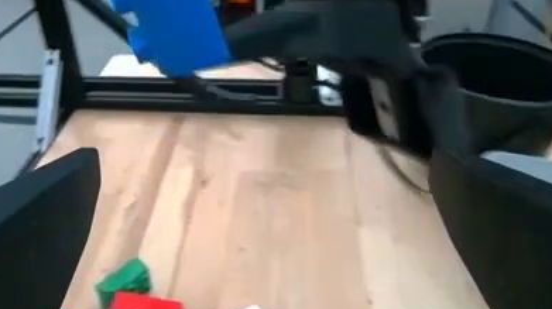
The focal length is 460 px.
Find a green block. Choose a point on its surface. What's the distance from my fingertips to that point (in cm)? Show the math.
Where the fingertips would meet: pixel (263, 165), depth ≈ 10.9 cm
Green block: pixel (130, 280), depth ≈ 42.3 cm
Ahead = object depth - fingertip depth = 42.3 - 10.9 = 31.4 cm
Right of the fingertips ≈ -9.3 cm
Down from the fingertips ≈ 16.1 cm
Straight-line distance = √(ahead² + right² + down²) = √(31.4² + (-9.3)² + 16.1²) = 36.5 cm
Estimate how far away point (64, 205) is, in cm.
8.7
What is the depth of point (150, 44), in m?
0.123
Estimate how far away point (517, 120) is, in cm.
46.5
